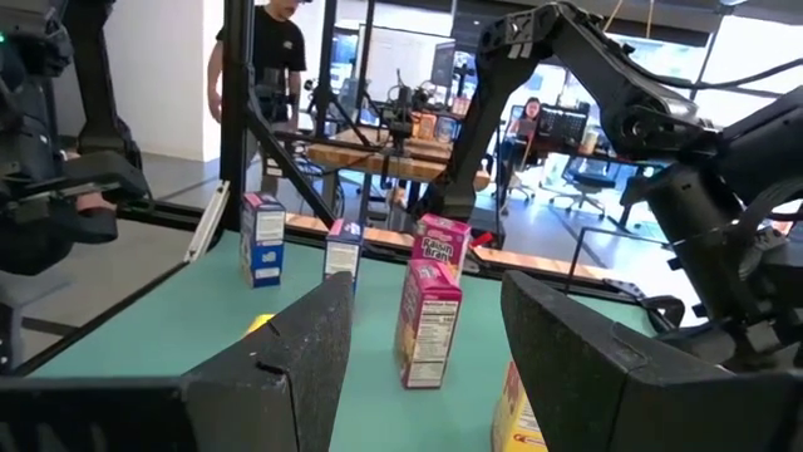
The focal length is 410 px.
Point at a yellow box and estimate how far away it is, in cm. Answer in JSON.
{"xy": [522, 433], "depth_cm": 31.8}
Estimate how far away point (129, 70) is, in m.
3.984
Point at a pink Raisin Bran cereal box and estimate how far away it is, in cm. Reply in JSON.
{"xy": [430, 295], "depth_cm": 39.9}
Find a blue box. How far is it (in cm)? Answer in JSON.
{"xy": [260, 225], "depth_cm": 56.3}
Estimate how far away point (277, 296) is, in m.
0.574
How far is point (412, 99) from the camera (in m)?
2.064
